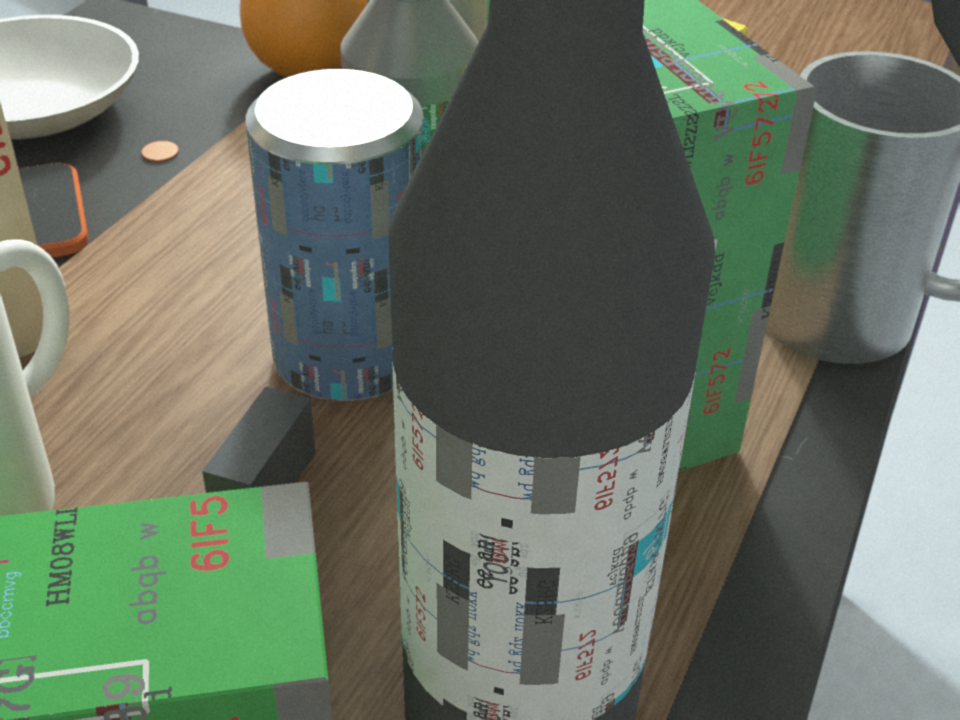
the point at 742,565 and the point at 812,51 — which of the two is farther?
the point at 812,51

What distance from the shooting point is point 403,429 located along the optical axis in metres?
0.31

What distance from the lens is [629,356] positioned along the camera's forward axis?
27.1 cm

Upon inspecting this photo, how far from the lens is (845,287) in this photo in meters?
0.52

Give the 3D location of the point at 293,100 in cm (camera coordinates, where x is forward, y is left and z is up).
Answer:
(46.9, 7.0, 9.7)

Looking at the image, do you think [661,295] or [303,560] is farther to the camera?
[303,560]

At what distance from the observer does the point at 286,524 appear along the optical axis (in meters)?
0.38

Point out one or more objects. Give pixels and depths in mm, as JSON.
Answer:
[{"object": "can", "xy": [331, 224], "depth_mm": 460}]

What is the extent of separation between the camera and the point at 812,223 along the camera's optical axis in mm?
515

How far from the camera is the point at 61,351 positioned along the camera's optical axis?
0.49 meters

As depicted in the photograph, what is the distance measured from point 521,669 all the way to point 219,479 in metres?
0.16

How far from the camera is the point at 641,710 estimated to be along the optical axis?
0.41 metres

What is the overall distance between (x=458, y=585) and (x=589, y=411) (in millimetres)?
72

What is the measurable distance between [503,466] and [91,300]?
0.34 metres

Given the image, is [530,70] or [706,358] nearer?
[530,70]

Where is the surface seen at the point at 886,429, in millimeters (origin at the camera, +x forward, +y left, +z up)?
(520, -169, -29)

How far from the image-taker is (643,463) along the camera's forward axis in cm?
29.8
